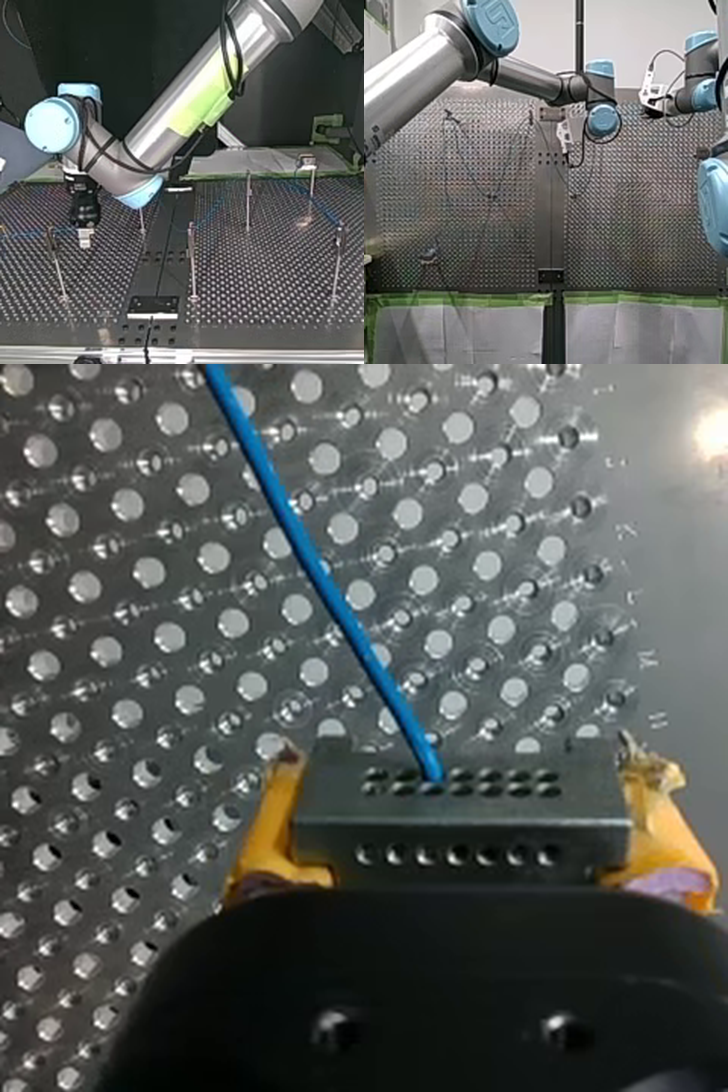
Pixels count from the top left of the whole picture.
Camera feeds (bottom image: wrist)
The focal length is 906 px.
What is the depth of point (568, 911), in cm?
8.4
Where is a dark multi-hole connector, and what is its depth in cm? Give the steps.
Location: (456, 826)
Opposite edges: (292, 814), (626, 814)
Apparent size = 626 - 292 = 334 px
Physical size: about 4.2 cm
Distance = focal length * physical size / apparent size = 906 * 4.2 / 334 = 11.4 cm
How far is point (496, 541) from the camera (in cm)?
27.3
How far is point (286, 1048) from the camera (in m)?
0.07
